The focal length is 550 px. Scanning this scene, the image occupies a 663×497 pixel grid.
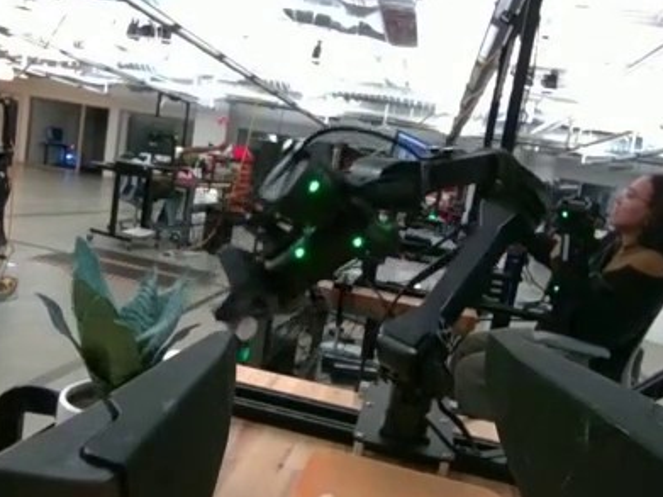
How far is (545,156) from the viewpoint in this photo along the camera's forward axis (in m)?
5.052

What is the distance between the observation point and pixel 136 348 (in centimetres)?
53.6

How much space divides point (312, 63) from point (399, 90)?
865 mm

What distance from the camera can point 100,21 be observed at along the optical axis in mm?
5341

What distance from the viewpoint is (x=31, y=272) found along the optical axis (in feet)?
14.803

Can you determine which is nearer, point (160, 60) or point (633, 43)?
point (633, 43)

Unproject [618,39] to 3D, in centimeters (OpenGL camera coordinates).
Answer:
(242.4, 176.3, -470.5)

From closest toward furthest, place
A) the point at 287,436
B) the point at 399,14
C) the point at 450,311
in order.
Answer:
the point at 450,311
the point at 287,436
the point at 399,14

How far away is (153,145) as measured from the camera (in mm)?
5536

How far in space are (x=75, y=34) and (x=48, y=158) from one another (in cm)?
127.8

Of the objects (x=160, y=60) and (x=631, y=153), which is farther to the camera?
(x=160, y=60)

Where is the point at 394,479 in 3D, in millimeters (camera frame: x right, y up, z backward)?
(64, -235, -553)

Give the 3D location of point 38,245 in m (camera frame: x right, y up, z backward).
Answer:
(-2.719, 0.030, -5.010)

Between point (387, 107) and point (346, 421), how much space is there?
4815 millimetres

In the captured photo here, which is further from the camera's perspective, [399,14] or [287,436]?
[399,14]

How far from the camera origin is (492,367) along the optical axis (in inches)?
4.05

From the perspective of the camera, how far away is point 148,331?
0.552 meters

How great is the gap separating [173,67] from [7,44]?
64.69 inches

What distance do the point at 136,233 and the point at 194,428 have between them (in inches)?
222.61

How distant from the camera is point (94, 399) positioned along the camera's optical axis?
0.582 m

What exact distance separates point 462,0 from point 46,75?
13.274 ft

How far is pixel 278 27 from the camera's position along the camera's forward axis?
208.09 inches

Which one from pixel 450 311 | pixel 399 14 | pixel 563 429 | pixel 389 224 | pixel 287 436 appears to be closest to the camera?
pixel 563 429
